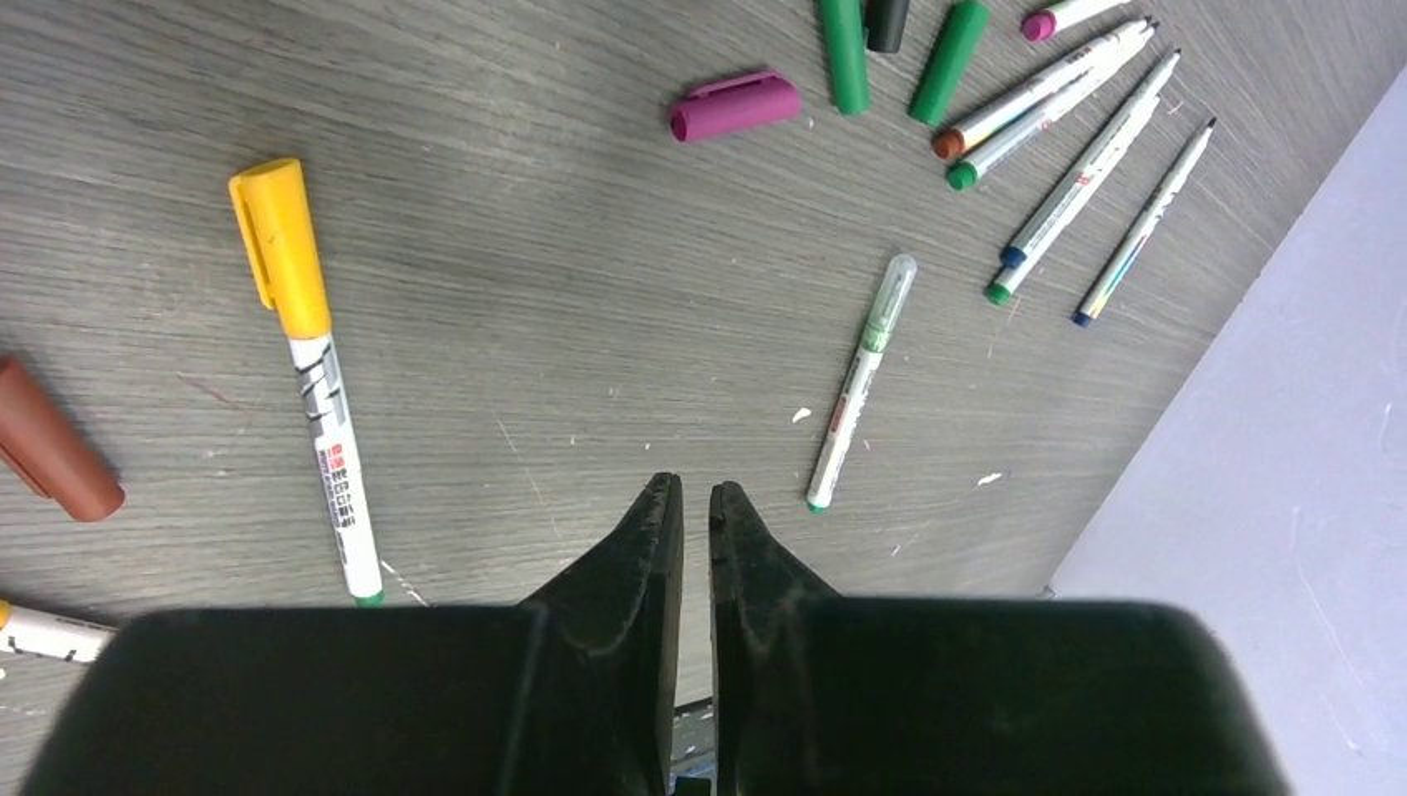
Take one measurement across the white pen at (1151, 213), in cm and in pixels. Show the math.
Physical size ≈ 13.6 cm
Opposite edges: (1080, 324), (1214, 118)
Apparent size = √((1214 - 1080)² + (324 - 118)²) = 246 px
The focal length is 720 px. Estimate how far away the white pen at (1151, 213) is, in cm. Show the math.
Distance = focal length × physical size / apparent size = 720 × 13.6 / 246 = 39.8 cm
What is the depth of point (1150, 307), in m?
0.511
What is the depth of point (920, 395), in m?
0.383
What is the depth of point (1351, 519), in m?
0.584
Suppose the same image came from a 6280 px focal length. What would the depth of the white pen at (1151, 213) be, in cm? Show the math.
Distance = focal length × physical size / apparent size = 6280 × 13.6 / 246 = 347.2 cm
